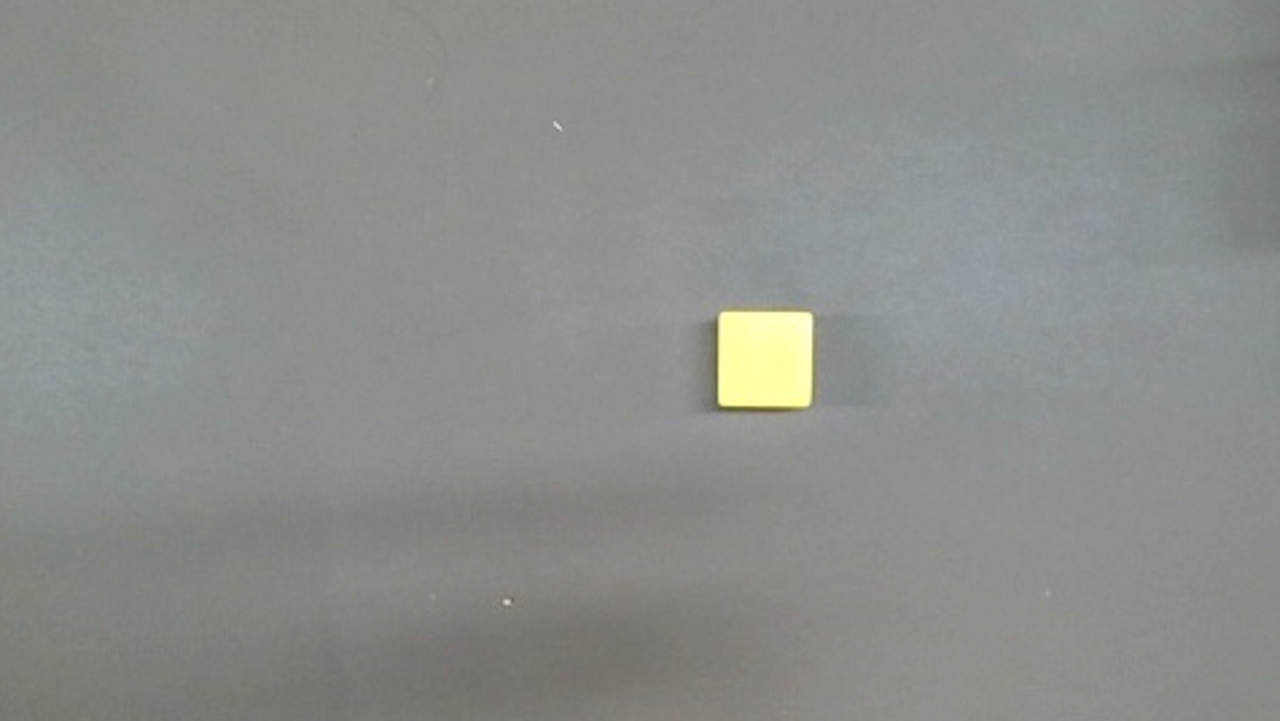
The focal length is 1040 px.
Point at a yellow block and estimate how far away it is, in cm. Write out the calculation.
Pixel: (765, 359)
Edges: (713, 360), (816, 360)
Apparent span = 816 − 713 = 103 px
Actual span ≈ 5.3 cm
Depth = focal length × actual span / apparent span = 1040 × 5.3 / 103 = 53.5 cm
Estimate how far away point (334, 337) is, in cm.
60.5
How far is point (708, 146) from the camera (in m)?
0.58
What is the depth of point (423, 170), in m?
0.59
